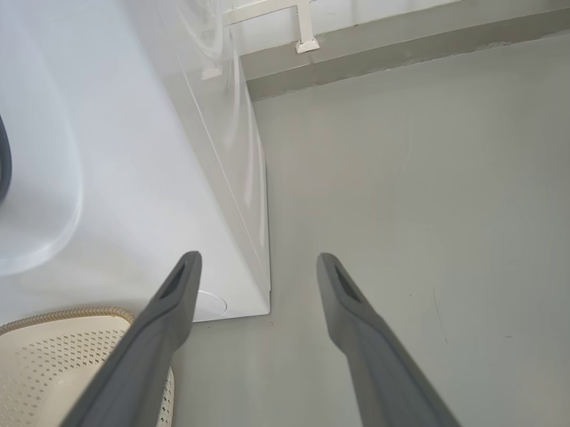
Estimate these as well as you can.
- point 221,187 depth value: 10.1 inches
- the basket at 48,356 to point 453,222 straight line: 25.4 inches
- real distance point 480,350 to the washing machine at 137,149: 16.4 inches
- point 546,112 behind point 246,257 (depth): 10.6 inches
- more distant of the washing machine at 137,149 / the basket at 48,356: the basket
